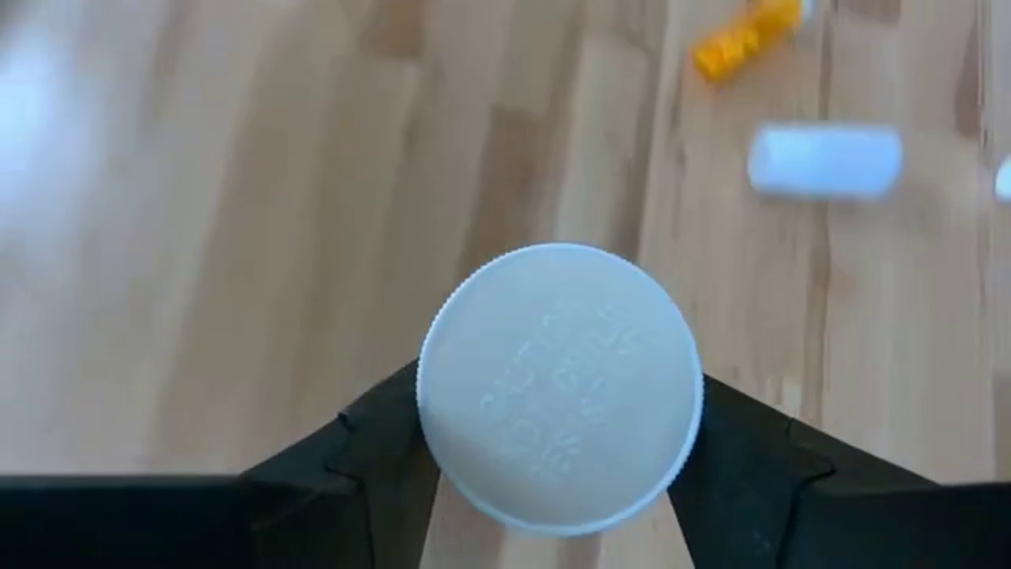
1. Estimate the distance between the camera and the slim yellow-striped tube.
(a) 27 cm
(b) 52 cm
a
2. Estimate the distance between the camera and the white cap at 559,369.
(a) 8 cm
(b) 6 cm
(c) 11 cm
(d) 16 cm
a
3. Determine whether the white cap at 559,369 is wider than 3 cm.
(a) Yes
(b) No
a
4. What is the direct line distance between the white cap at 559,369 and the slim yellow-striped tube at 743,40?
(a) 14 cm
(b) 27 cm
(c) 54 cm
b
